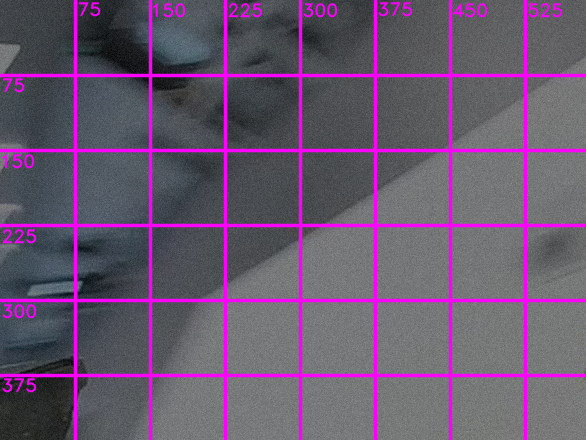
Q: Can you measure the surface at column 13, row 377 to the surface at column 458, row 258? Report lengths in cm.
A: 34.1
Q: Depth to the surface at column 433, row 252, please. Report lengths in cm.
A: 41.6
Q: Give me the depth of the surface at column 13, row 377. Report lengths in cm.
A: 8.1
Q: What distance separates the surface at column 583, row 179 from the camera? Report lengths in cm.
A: 32.1
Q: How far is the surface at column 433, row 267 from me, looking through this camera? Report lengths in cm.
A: 40.4
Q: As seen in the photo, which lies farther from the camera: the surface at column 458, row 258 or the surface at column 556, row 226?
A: surface at column 458, row 258
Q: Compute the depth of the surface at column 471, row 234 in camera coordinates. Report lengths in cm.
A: 38.6
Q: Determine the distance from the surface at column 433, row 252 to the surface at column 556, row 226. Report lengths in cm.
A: 11.2
